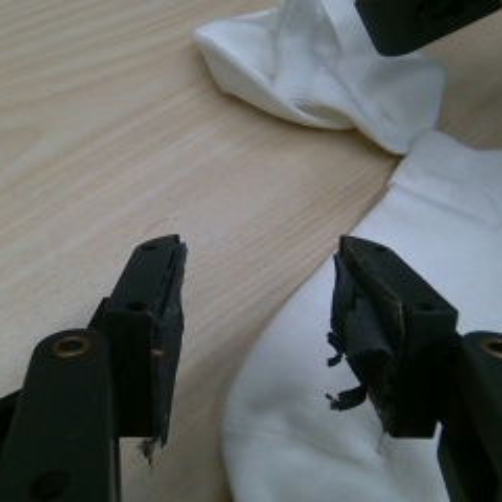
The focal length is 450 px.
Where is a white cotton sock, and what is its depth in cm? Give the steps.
Location: (291, 57)
Endpoints: (204, 25), (440, 97)
Apparent span = sqrt((440 - 204)^2 + (97 - 25)^2) = 247 px
Physical span: about 10.7 cm
Distance from the camera = focal length * physical span / apparent span = 450 * 10.7 / 247 = 19.5 cm
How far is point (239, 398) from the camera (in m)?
0.12
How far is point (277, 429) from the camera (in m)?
0.12
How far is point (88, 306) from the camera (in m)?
0.13
